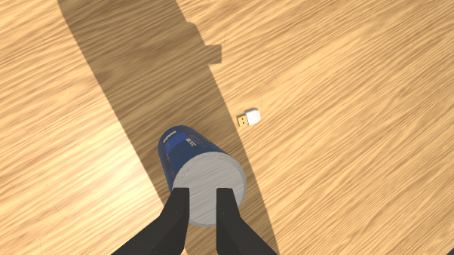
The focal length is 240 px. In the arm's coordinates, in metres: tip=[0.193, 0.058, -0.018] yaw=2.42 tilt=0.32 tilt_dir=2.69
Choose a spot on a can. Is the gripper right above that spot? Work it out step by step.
Can: at (199, 171)
Where the gripper would land: (193, 185)
Offset right in the picture ≈ 0.004 m
Offset up in the picture ≈ 0.009 m
Picture right, in the arm's axes = (cos(yaw), sin(yaw)) = (cos(2.42), sin(2.42)) = (-0.751, 0.661)
Picture up, in the arm's axes = (-sin(yaw), cos(yaw)) = (-0.661, -0.751)
Move = offset right × picture right + offset up × picture up = 0.004 × (-0.751, 0.661) + 0.009 × (-0.661, -0.751) = (-0.009, -0.004) m
Goal = tip + move = (0.193, 0.058) + (-0.009, -0.004) = (0.184, 0.054) m
Distance to move = √((-0.009)² + (-0.004)²) = 0.010 m
Lined up (within 0.02 m)? 0.010 < 0.02, so yes
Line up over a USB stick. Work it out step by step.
USB stick: at (249, 118)
Where the gripper would land: (193, 185)
Offset right in the picture ≈ 0.099 m
Offset up in the picture ≈ 0.027 m
Picture right, in the arm's axes = (cos(yaw), sin(yaw)) = (cos(2.42), sin(2.42)) = (-0.751, 0.661)
Picture up, in the arm's axes = (-sin(yaw), cos(yaw)) = (-0.661, -0.751)
Move = offset right × picture right + offset up × picture up = 0.099 × (-0.751, 0.661) + 0.027 × (-0.661, -0.751) = (-0.092, 0.045) m
Goal = tip + move = (0.193, 0.058) + (-0.092, 0.045) = (0.101, 0.103) m
Distance to move = √((-0.092)² + 0.045²) = 0.102 m
Lined up before moving (within 0.02 m)? 0.102 ≥ 0.02, so no
